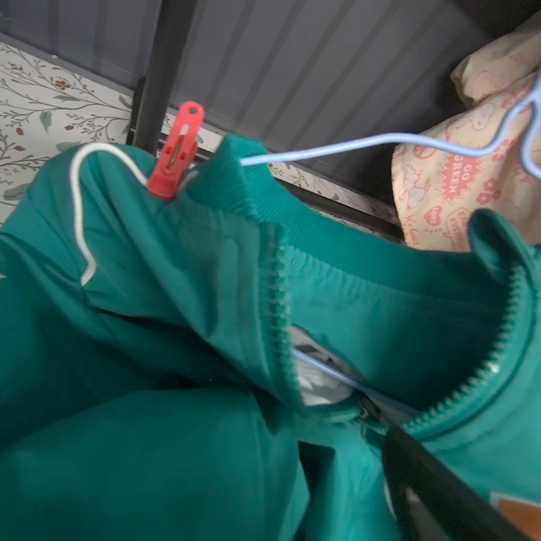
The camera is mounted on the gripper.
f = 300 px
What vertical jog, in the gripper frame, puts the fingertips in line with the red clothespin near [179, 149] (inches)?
It's 2.8 inches up.

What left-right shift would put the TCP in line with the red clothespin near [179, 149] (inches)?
1.0 inches to the left, roughly.

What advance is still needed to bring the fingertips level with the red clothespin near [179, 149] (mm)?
87 millimetres along the approach axis.

